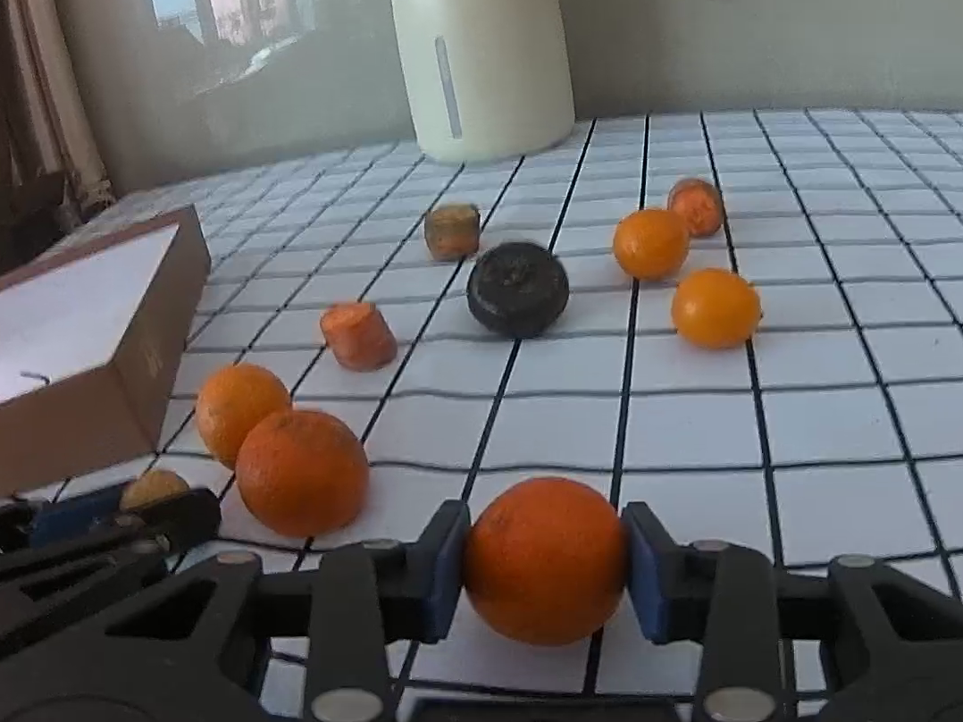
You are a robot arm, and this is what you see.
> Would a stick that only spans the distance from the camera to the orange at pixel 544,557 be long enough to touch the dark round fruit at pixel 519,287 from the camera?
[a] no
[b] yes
[a]
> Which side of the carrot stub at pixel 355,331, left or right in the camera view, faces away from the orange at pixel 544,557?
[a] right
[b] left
[b]
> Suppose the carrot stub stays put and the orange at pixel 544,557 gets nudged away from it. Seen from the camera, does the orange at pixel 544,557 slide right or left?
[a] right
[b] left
[a]
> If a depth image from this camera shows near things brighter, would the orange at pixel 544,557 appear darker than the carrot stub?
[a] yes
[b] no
[b]
